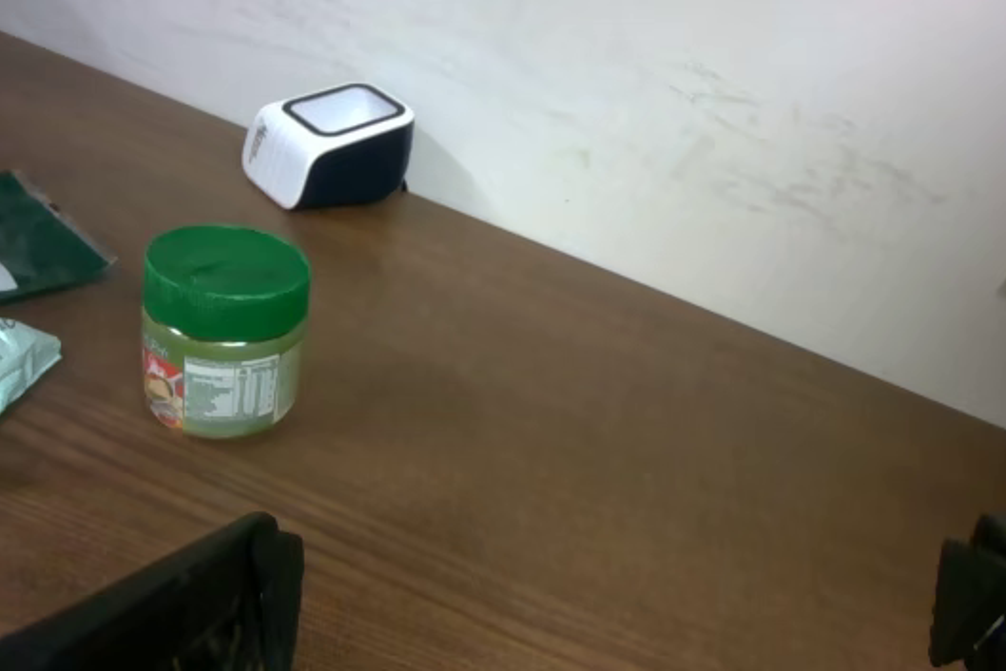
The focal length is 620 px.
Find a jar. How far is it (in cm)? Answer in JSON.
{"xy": [227, 274], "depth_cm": 26.7}
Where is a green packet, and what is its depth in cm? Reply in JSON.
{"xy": [42, 255], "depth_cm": 35.2}
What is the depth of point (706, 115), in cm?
56.1
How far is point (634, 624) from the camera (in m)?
0.290
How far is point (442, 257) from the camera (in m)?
0.534
